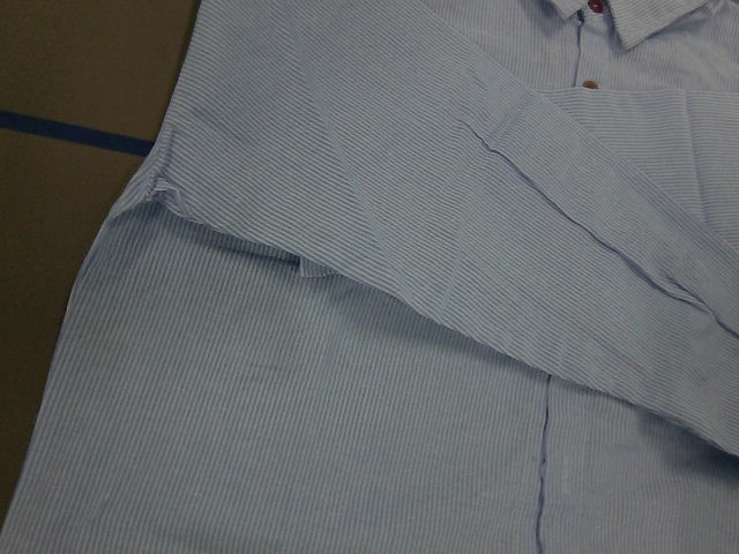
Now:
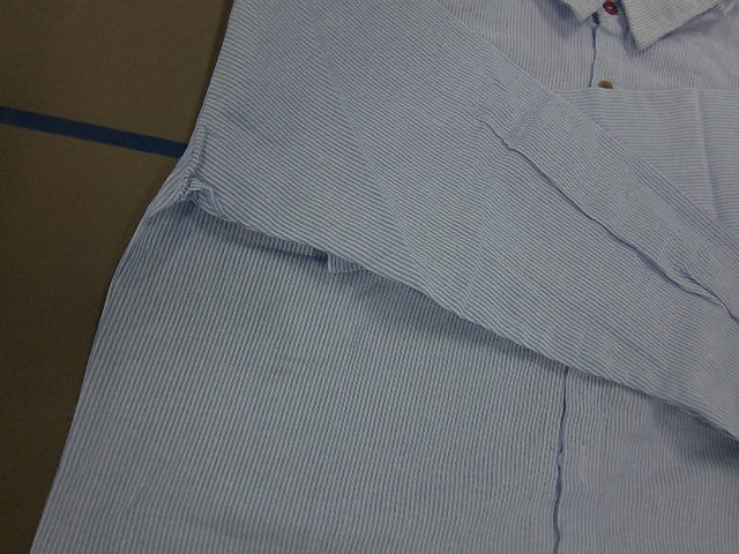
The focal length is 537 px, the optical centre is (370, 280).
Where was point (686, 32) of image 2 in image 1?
[674, 32]
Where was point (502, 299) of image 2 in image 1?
[483, 304]
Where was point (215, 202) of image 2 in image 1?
[182, 203]
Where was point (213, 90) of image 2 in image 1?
[184, 89]
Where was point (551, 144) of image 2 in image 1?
[534, 145]
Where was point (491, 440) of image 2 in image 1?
[470, 450]
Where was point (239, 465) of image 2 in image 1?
[206, 477]
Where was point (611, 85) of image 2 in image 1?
[596, 85]
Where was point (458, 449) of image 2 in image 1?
[436, 460]
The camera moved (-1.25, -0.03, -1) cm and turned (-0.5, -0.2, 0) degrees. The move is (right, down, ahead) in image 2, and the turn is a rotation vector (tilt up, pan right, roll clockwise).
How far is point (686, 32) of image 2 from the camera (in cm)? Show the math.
Match in image 1: (674, 32)
Lens distortion: small
Corrected for the turn = (674, 32) rotated by (0.5, 0.2, 0) degrees = (678, 26)
Parallax in x = 678 - 686 = -8 px, too small to triangulate
Depth ~ 41.0 cm
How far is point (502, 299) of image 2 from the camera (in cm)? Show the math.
Match in image 1: (483, 304)
Lens distortion: small
Corrected for the turn = (483, 304) rotated by (0.5, 0.2, 0) degrees = (485, 299)
Parallax in x = 485 - 502 = -17 px
Pixels from centre = 485 - 370 = 115 px
Depth = (focal length * move right - pixels from centre * move ahead) / parallax = (537 * (-1.25) - 115 * (-1)) / (-17) = (-671.25 - (-115)) / (-17) = -556.25 / (-17) = 32.7 cm
